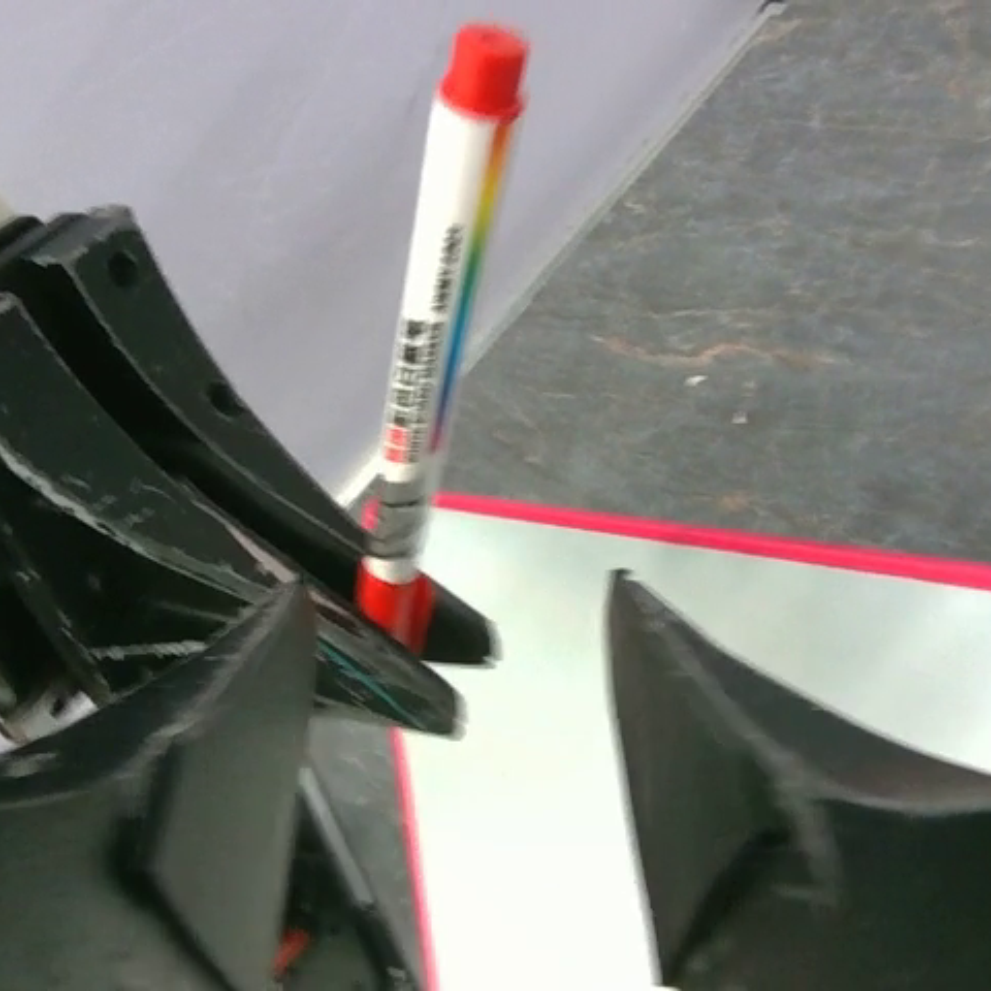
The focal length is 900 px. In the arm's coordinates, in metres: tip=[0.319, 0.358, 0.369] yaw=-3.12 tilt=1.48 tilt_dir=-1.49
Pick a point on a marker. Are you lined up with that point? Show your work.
Marker: pixel (480, 104)
Spot straight below the gripper: (886, 893)
Offset right in the picture ≈ 0.041 m, ignoring height (the point only appears left of the landing spot because of the viewpoint)
Offset up in the picture ≈ 0.029 m
Picture right, in the arm's axes = (cos(yaw), sin(yaw)) = (cos(-3.12), sin(-3.12)) = (-1.000, -0.022)
Picture up, in the arm's axes = (-sin(yaw), cos(yaw)) = (0.022, -1.000)
Move = offset right * picture right + offset up * picture up = 0.041 * (-1.000, -0.022) + 0.029 * (0.022, -1.000) = (-0.040, -0.030) m
New position = tip + move = (0.319, 0.358) + (-0.040, -0.030) = (0.279, 0.328) m
Distance to move = sqrt((-0.040)^2 + (-0.030)^2) = 0.050 m
Lined up (within 0.02 m)? 0.050 >= 0.02, so no
